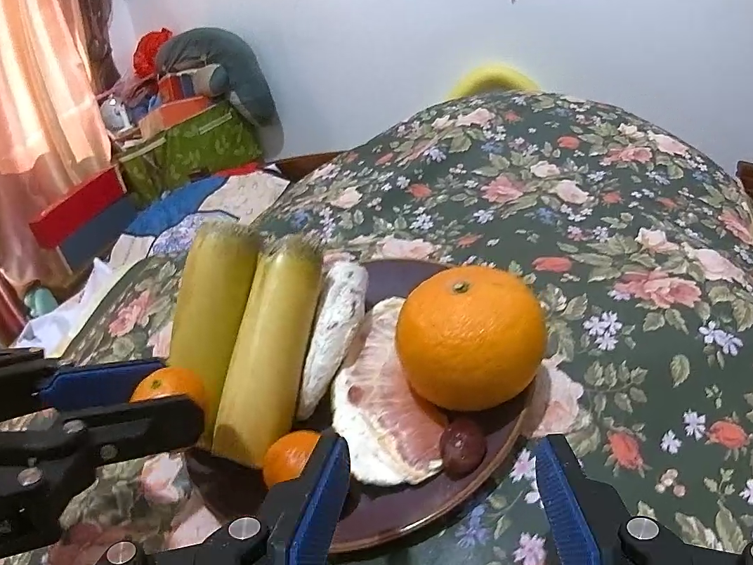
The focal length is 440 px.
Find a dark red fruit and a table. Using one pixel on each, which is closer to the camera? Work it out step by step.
Dark red fruit: pixel (461, 445), depth ≈ 17.5 cm
Table: pixel (663, 294), depth ≈ 25.0 cm
Depths: 17.5 < 25.0
Closer to the camera: dark red fruit
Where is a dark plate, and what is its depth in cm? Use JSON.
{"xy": [439, 498], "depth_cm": 16.5}
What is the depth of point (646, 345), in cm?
21.9
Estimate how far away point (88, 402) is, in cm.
12.6
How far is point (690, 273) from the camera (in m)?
0.272
